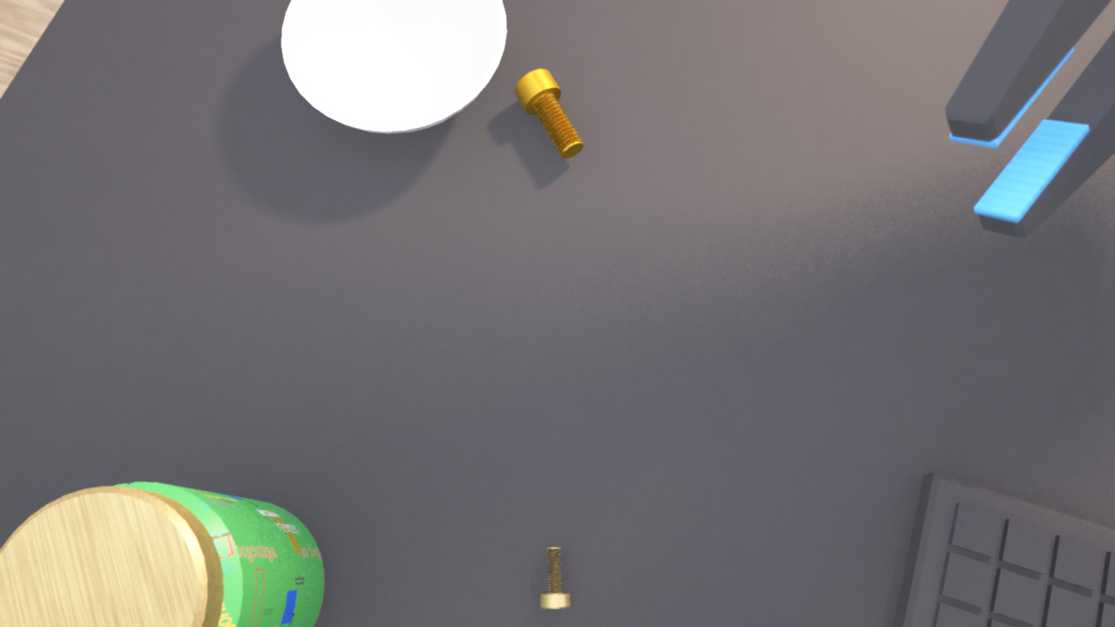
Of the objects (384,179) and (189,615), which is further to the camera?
(384,179)

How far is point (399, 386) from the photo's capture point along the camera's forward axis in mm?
348

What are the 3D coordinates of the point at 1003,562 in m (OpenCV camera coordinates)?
(0.169, 0.094, 0.311)

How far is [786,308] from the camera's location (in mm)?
355

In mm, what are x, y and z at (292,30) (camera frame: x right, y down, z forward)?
(-118, -126, 365)

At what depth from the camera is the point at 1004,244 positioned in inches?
14.25

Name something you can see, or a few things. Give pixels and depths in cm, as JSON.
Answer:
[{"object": "bowl", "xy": [392, 58], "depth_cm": 38.8}]

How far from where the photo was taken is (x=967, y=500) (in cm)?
31.8

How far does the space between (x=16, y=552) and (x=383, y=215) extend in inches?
7.68

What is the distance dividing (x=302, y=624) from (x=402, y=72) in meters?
0.24

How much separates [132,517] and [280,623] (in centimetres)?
7.1

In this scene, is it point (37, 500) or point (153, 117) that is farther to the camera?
point (153, 117)

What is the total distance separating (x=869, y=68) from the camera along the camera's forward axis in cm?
38.8

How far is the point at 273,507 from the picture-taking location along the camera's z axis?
31.6 centimetres

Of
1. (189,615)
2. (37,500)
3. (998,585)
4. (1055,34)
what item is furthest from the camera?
(37,500)

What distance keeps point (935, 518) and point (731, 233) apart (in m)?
0.14

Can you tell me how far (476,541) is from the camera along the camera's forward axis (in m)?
0.33

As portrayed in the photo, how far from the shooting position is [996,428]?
339 millimetres
